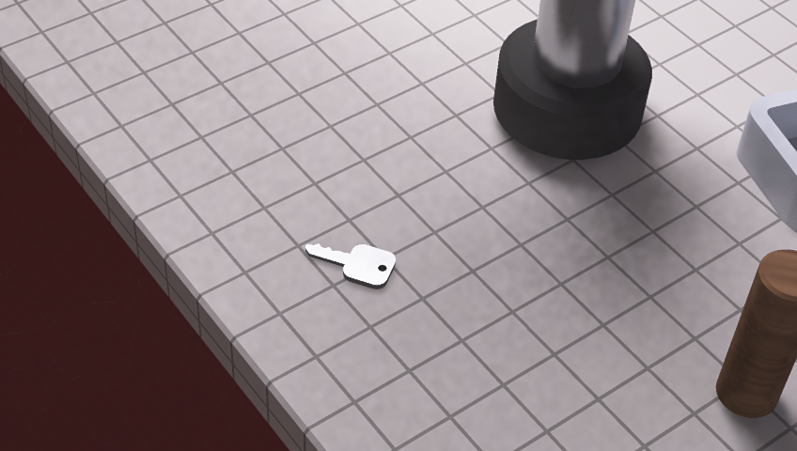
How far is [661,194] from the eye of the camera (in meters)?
0.64

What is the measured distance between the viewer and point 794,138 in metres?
0.67

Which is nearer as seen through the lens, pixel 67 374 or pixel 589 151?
pixel 589 151

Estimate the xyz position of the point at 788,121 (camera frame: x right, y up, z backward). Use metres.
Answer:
(0.184, 0.049, -0.655)

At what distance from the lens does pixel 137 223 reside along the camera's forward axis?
24.27 inches

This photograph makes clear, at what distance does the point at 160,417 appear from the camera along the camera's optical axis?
1605 mm

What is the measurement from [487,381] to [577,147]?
0.440 ft

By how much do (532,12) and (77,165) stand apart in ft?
0.81

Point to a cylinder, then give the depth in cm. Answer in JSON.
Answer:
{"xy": [762, 340], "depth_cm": 52.3}

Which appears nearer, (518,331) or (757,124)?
(518,331)

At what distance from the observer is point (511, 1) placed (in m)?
0.73

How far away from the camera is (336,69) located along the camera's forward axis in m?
0.69

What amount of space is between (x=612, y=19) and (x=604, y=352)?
14.7cm

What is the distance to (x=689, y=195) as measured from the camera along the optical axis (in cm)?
64.1

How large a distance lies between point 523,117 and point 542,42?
0.04 m

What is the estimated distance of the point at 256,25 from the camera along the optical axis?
2.326 feet

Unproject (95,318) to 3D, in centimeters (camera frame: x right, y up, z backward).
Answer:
(-37.1, -11.3, -169.8)

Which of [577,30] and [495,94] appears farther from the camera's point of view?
[495,94]
